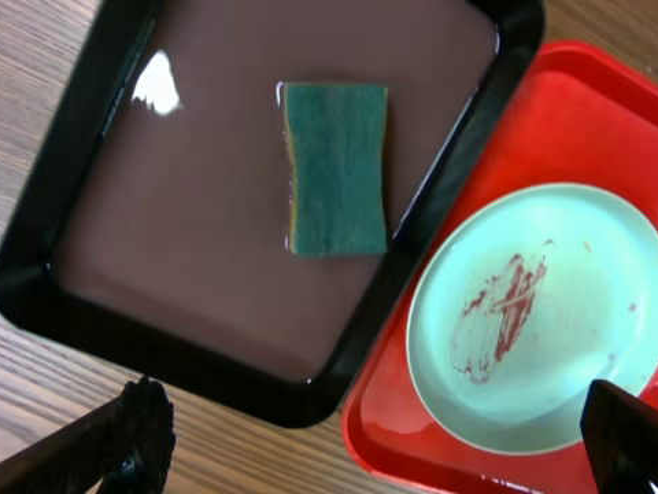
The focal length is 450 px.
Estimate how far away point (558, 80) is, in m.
0.267
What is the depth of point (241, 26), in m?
0.236
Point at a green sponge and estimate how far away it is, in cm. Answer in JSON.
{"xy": [336, 114], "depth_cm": 22.8}
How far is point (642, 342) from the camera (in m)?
0.309
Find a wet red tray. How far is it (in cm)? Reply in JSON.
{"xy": [598, 129], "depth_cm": 27.8}
